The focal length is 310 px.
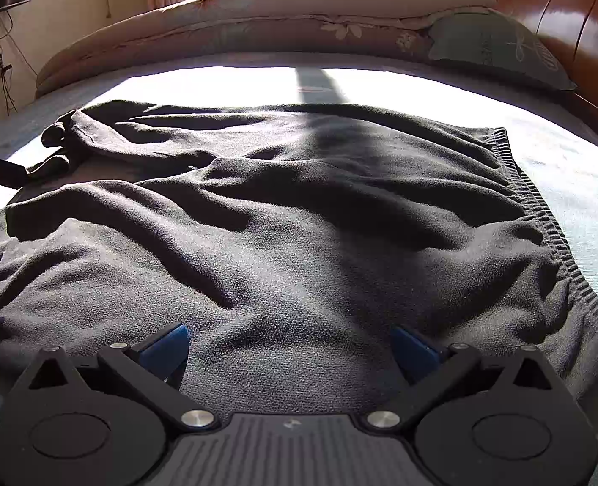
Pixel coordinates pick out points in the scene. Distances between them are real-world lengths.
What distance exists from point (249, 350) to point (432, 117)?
37.5 centimetres

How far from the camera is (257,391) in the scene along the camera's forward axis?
127mm

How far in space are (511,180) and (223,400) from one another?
0.28 m

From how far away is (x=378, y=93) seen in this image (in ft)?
1.45

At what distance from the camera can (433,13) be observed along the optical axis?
689 mm

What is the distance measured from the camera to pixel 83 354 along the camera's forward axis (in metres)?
0.13

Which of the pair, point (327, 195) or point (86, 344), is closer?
point (86, 344)

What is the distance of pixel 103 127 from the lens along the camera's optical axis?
329 millimetres

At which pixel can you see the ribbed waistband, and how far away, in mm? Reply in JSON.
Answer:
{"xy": [547, 226], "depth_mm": 182}

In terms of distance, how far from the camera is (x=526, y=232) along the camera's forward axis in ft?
0.59

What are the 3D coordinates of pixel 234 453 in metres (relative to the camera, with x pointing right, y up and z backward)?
(-0.011, -0.037, -0.046)

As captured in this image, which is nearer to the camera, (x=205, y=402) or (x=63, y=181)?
(x=205, y=402)

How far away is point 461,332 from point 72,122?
44.9cm

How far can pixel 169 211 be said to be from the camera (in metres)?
0.22

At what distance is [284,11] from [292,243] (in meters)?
0.90

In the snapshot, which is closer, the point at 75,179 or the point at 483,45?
the point at 75,179

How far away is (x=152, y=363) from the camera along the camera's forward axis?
9.1cm

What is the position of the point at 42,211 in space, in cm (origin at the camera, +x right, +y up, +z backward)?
(-23.7, 3.2, -22.0)
